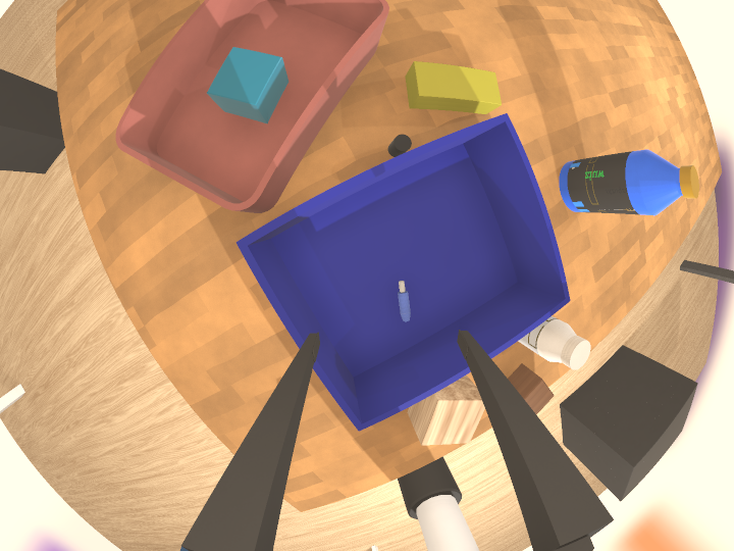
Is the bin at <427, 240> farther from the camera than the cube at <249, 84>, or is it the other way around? the bin
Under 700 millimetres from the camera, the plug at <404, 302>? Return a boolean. true
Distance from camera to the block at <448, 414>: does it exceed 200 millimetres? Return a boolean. true
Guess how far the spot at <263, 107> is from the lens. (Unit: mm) about 204 millimetres
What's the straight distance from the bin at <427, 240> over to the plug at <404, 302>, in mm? about 65 millimetres
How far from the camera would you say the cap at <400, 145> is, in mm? about 232 millimetres
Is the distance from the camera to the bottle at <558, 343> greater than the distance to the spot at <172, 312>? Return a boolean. false
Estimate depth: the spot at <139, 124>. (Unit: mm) about 177 millimetres
